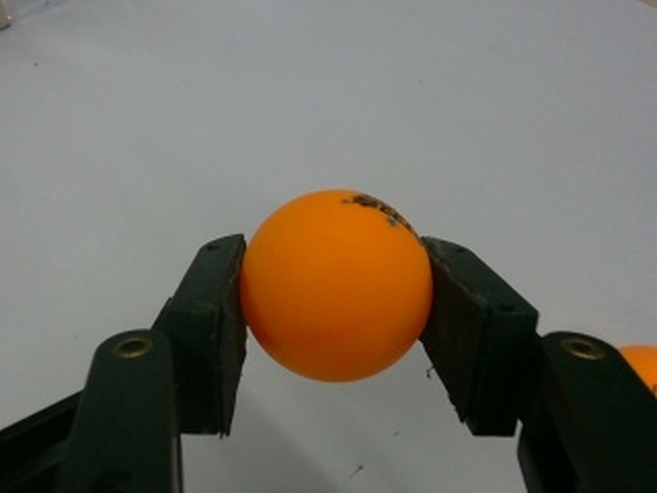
the point at (167,70) or the orange ball located at (333,284) farther away: The point at (167,70).
which nearer the point at (146,48) vs the point at (54,231): The point at (54,231).
measured depth of the point at (339,185): 217 mm.
the point at (481,70) depth estimate: 277 mm.
farther one between the point at (206,426) and the point at (111,229): The point at (111,229).
the point at (146,48)–the orange ball located at (333,284) distance: 236 mm.
